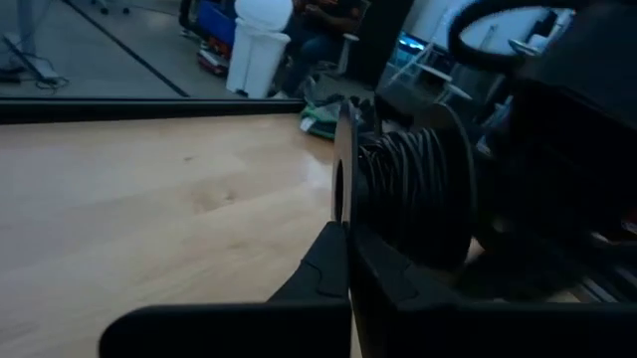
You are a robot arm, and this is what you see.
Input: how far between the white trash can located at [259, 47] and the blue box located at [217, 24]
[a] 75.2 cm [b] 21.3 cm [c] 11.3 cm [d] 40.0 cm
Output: [a] 75.2 cm
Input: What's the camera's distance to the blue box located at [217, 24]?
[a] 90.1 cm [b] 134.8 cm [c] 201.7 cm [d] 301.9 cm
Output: [d] 301.9 cm
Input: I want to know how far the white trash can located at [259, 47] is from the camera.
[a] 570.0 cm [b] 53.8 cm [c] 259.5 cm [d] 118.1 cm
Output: [c] 259.5 cm
